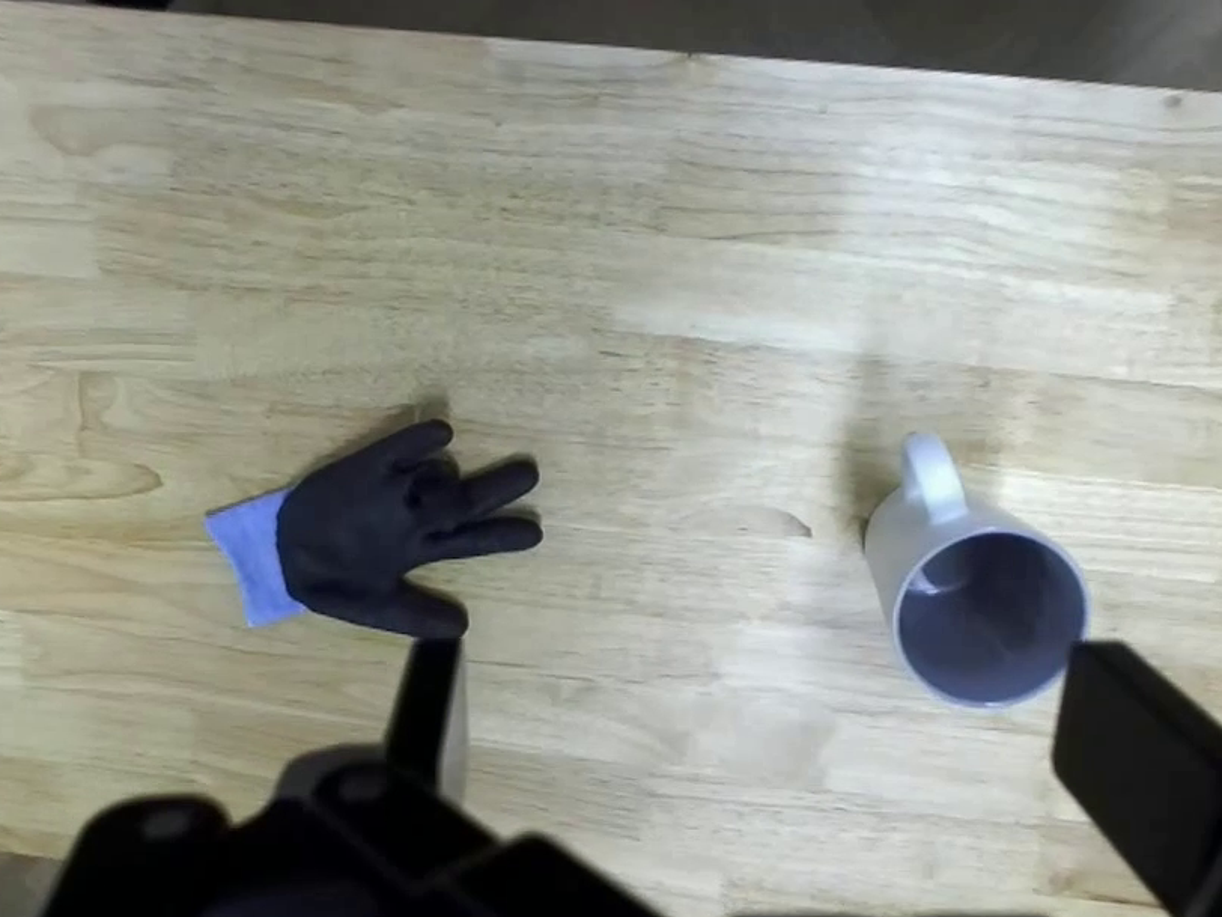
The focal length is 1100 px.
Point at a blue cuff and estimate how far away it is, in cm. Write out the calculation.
Location: (237, 524)
Edges: (244, 501), (284, 620)
Apparent size = sqrt((284 - 244)^2 + (620 - 501)^2) = 126 px
Actual size ≈ 7.3 cm
Distance = focal length * actual size / apparent size = 1100 * 7.3 / 126 = 63.7 cm
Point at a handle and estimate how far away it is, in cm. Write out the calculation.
Location: (933, 487)
Edges: (918, 434), (942, 521)
Apparent size = sqrt((942 - 918)^2 + (521 - 434)^2) = 90 px
Actual size ≈ 4.0 cm
Distance = focal length * actual size / apparent size = 1100 * 4.0 / 90 = 48.9 cm
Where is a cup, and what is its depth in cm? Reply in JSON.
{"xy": [980, 584], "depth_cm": 59.1}
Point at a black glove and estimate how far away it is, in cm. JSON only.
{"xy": [384, 514], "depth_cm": 61.2}
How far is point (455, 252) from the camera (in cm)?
58.5
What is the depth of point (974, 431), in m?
0.58
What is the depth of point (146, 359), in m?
0.62
